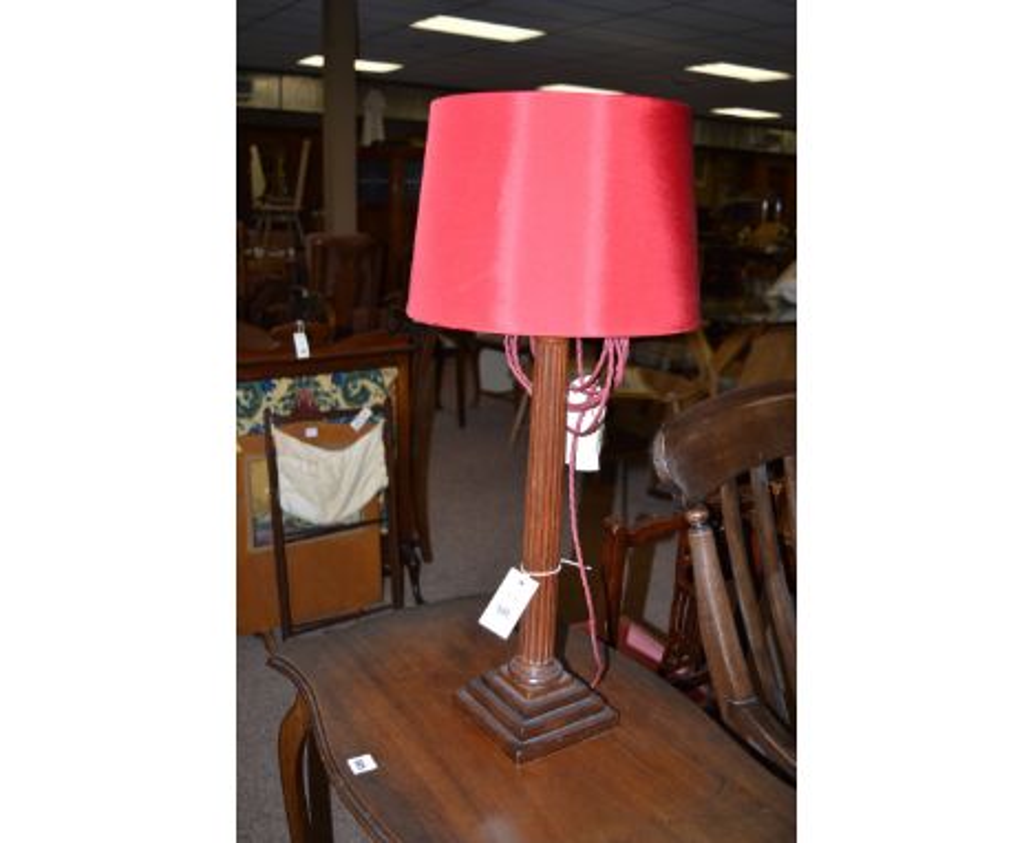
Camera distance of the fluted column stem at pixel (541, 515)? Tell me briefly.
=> 5.4 ft or so.
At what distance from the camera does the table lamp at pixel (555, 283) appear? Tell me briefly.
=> 4.8 ft from the camera.
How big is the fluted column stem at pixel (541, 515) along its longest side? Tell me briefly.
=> Estimated 1.2 ft.
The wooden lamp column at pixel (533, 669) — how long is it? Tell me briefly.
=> It measures roughly 1.5 ft.
